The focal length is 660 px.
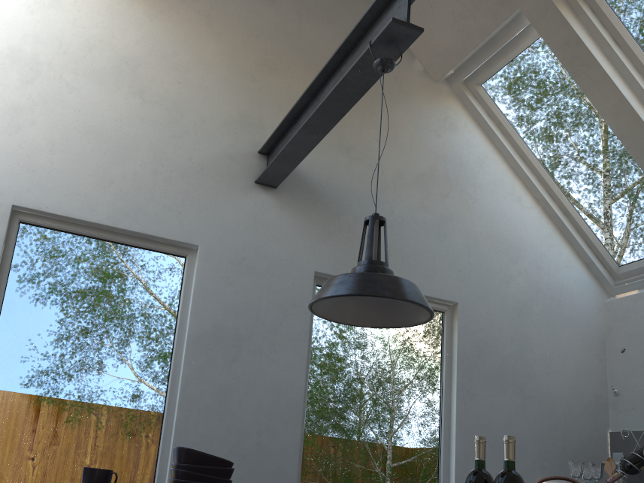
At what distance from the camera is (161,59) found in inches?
151

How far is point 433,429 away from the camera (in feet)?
12.9

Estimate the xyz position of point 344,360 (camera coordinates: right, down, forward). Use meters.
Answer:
(0.12, 0.69, 3.82)

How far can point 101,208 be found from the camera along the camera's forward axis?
3.42m

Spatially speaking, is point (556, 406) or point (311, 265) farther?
point (556, 406)

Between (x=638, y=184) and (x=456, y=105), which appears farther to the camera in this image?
(x=456, y=105)

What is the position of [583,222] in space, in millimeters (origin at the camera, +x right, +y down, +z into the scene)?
(1762, -118, 4656)

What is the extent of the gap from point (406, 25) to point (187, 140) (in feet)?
5.39

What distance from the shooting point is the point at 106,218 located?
3.41 metres

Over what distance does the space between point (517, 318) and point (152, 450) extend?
8.08 ft

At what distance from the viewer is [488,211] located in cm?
451

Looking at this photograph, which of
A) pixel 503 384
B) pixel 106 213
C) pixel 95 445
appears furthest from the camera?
pixel 503 384

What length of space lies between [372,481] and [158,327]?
4.86 feet

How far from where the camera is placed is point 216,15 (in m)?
4.08

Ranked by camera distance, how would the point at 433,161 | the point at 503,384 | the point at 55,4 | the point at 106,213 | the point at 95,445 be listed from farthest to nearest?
the point at 433,161 > the point at 503,384 > the point at 55,4 > the point at 106,213 > the point at 95,445

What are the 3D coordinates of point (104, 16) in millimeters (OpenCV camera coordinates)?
(-1231, -1280, 3762)

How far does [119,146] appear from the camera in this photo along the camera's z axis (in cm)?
357

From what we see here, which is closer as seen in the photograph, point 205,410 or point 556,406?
point 205,410

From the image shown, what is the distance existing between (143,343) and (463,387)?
1.93m

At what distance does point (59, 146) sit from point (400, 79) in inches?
89.6

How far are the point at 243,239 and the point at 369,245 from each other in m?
1.51

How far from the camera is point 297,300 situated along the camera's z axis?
3.73 m

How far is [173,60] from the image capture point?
12.7ft
